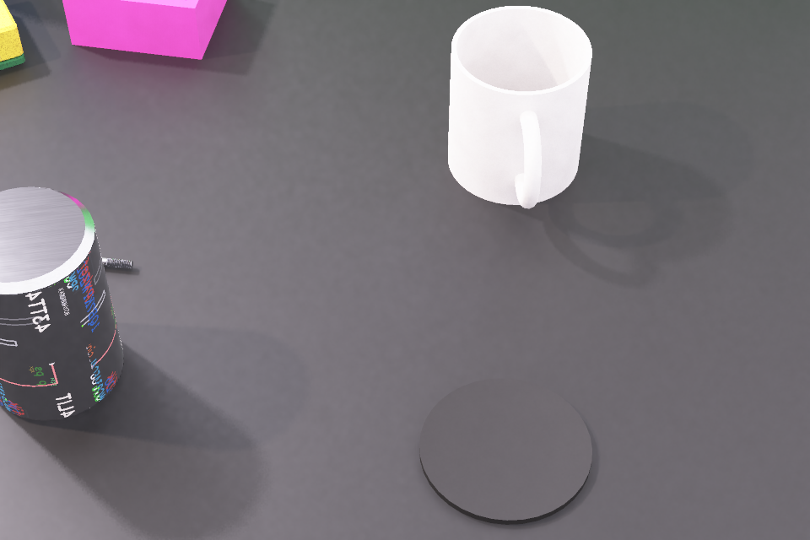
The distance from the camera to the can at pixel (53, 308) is 0.708 meters.
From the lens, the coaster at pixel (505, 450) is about 0.755 meters away.
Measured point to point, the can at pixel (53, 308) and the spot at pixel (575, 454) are 0.277 meters apart.
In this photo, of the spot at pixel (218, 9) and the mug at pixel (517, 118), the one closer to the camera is the mug at pixel (517, 118).
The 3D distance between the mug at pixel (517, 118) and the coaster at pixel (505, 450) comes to 0.199 meters.
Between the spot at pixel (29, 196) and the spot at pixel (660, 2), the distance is 0.496 meters.
